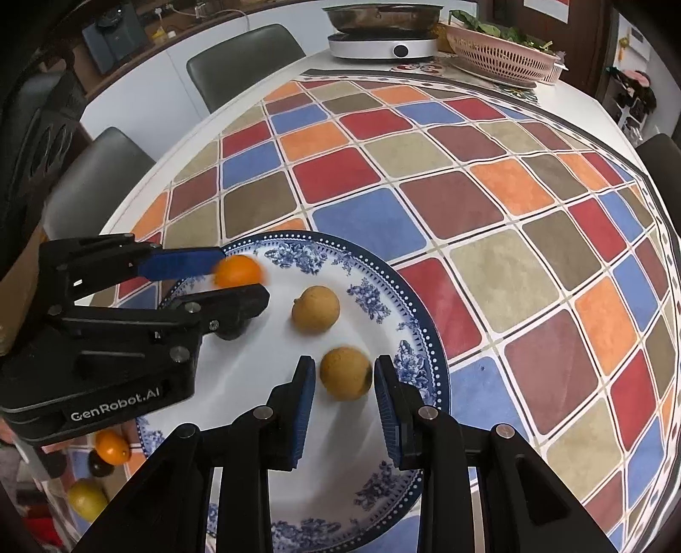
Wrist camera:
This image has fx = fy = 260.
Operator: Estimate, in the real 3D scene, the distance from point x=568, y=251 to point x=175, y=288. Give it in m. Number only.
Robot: 0.322
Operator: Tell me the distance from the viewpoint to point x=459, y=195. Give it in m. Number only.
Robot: 0.193
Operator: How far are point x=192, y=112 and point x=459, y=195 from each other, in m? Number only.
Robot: 1.027
